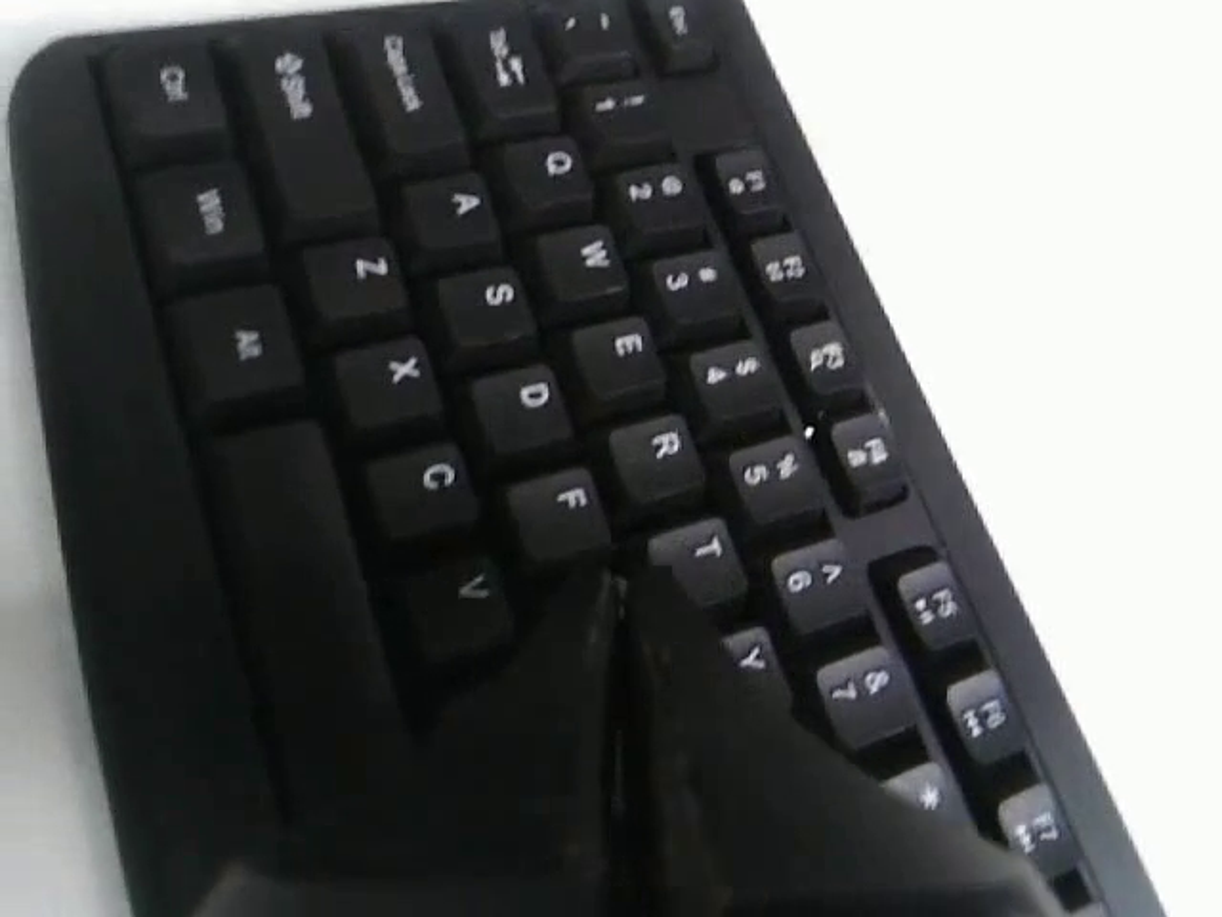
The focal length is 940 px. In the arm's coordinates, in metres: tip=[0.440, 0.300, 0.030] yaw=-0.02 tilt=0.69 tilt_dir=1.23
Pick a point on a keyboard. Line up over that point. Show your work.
Keyboard: pixel (447, 306)
Going straight down, the gripper lands at: (575, 687)
Error right in the image ≈ -0.022 m
Error up in the image ≈ 0.061 m
Image right, in the arm's axes = (cos(yaw), sin(yaw)) = (cos(-0.02), sin(-0.02)) = (1.000, -0.020)
Image up, in the arm's axes = (-sin(yaw), cos(yaw)) = (0.020, 1.000)
Move = error right × image right + error up × image up = -0.022 × (1.000, -0.020) + 0.061 × (0.020, 1.000) = (-0.021, 0.061) m
Target = tip + move = (0.440, 0.300) + (-0.021, 0.061) = (0.419, 0.361) m
Distance to move = √((-0.021)² + 0.061²) = 0.065 m
Lined up before the move (within 0.02 m)? 0.065 ≥ 0.02, so no
